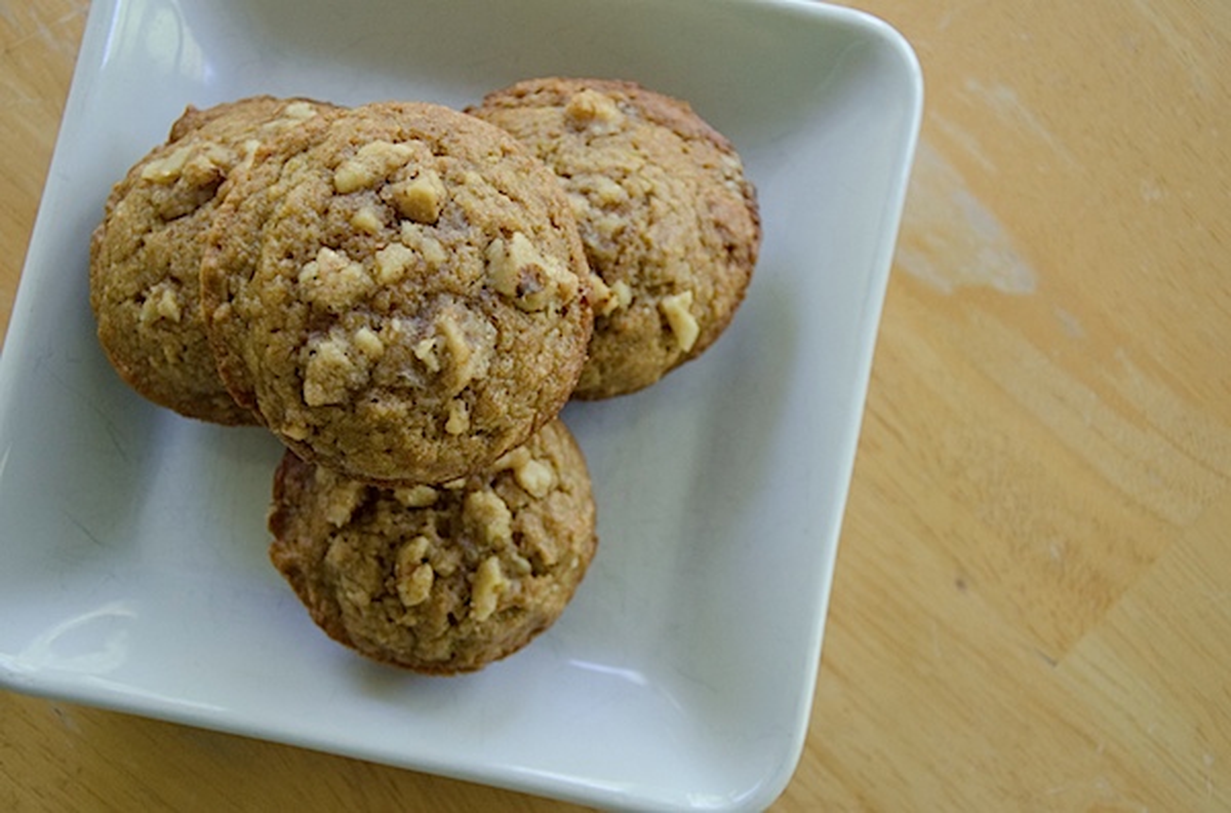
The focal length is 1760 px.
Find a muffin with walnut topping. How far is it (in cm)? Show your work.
Position in the image: (438, 555)
Edge pixels: (282, 571), (593, 538)
Size in the image = √((593 - 282)² + (571 - 538)²) = 313 px
Physical size ≈ 6.3 cm
Depth = focal length · physical size / size in the image = 1760 · 6.3 / 313 = 35.4 cm
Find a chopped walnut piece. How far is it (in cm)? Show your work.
Position in the image: (528, 274)
Edge pixels: (487, 249), (571, 300)
Size in the image = √((571 - 487)² + (300 - 249)²) = 98 px
Physical size ≈ 1.7 cm
Depth = focal length · physical size / size in the image = 1760 · 1.7 / 98 = 30.5 cm
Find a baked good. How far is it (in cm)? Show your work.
Position in the image: (399, 292)
Edge pixels: (226, 202), (571, 386)
Size in the image = √((571 - 226)² + (386 - 202)²) = 391 px
Physical size ≈ 6.9 cm
Depth = focal length · physical size / size in the image = 1760 · 6.9 / 391 = 31.1 cm
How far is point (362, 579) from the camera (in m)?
0.35
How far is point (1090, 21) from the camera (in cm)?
41.1
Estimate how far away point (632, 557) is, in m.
0.39
